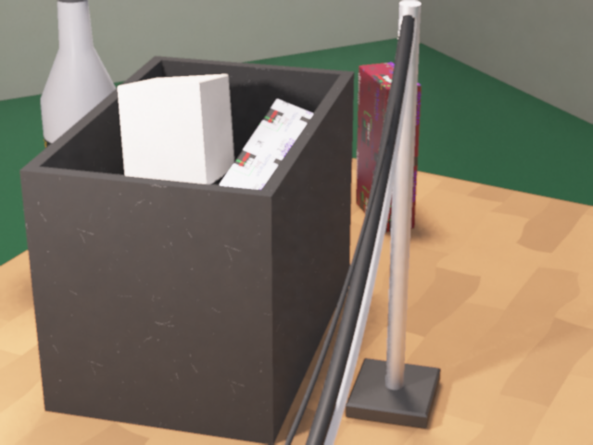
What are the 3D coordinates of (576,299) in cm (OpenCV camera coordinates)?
(27.7, 7.6, 121.2)

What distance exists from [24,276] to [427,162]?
275.6 cm

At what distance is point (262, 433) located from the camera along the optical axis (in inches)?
38.92

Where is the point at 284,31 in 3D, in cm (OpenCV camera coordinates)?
(-4.6, -75.9, 488.9)

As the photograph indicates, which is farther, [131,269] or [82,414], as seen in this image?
[82,414]

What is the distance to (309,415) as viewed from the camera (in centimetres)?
102.9

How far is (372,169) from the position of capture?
1.349 m

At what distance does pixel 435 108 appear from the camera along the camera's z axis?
437.3cm

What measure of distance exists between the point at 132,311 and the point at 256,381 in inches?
4.42

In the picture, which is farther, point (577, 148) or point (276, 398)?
point (577, 148)

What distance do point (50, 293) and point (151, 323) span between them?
86 mm

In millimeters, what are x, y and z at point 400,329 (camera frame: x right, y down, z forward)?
(86, 88, 1014)

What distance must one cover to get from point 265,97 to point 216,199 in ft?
0.962

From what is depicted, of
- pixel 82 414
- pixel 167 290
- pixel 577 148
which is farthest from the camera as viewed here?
pixel 577 148

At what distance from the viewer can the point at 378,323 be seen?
1170 mm

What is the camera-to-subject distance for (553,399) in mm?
1053

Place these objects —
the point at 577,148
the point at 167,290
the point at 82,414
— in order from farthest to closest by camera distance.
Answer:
1. the point at 577,148
2. the point at 82,414
3. the point at 167,290

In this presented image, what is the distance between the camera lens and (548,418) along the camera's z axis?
102.6cm

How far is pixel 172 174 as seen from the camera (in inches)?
39.57

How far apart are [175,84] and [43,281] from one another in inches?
7.49

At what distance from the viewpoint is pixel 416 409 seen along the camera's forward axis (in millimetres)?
1012

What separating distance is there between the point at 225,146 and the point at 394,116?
24.9cm
